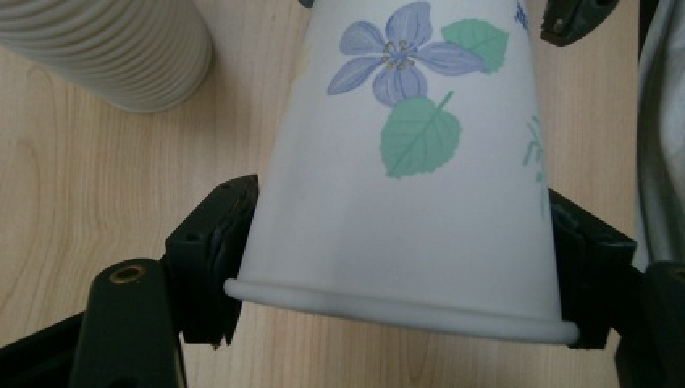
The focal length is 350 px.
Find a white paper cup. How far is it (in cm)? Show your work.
Location: (126, 46)
Edge pixels: (23, 55), (210, 55)
Apparent span = 210 - 23 = 187 px
Physical span ≈ 8.0 cm
Distance from the camera = focal length · physical span / apparent span = 350 · 8.0 / 187 = 15.0 cm
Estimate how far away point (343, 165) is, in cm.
6.2
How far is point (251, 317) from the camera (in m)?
0.190
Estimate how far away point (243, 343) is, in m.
0.188
